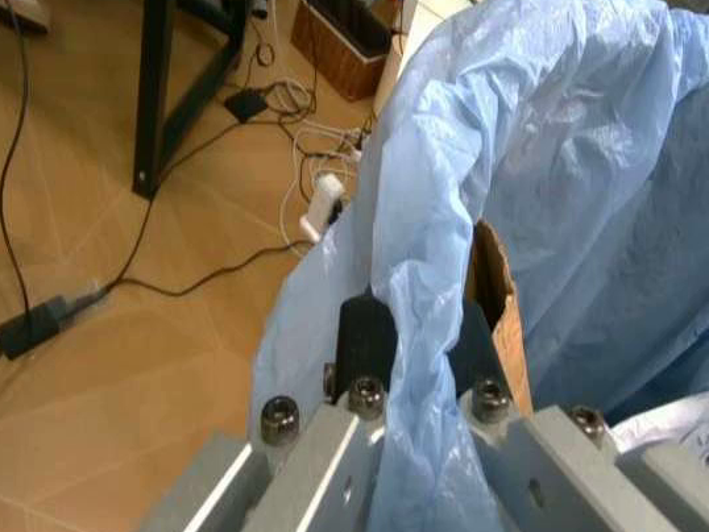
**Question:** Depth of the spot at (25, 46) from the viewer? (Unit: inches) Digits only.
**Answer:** 53

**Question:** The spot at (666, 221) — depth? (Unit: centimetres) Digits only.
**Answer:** 17

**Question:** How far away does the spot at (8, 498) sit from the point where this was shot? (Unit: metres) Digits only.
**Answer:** 0.76

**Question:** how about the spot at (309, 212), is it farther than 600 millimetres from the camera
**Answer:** yes

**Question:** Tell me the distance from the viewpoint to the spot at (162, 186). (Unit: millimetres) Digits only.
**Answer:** 1283

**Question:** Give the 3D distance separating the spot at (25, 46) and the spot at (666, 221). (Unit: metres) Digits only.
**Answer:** 1.68

